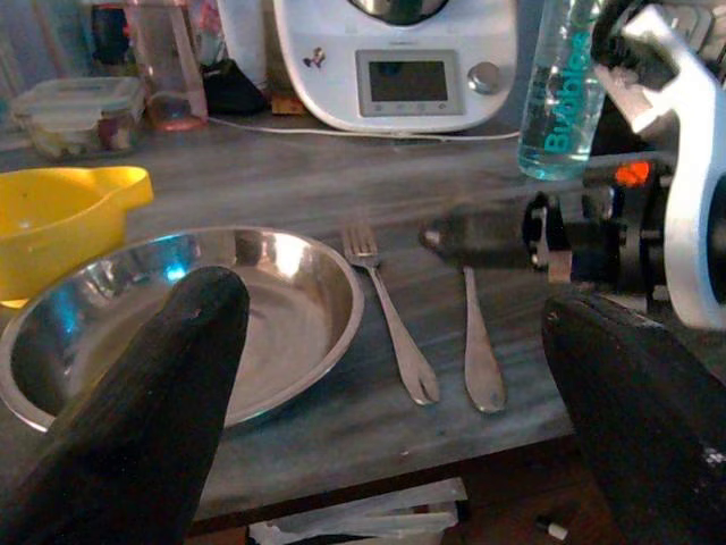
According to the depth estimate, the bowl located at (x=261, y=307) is 25.6 cm from the camera.
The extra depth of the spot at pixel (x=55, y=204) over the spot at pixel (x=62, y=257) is 5.8 cm.
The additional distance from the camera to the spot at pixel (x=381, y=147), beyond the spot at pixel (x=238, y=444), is 34.4 cm.
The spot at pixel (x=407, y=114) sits 52.5 cm from the camera.
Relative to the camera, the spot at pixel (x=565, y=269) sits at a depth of 18.7 cm.
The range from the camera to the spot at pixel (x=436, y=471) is 19.1 cm.
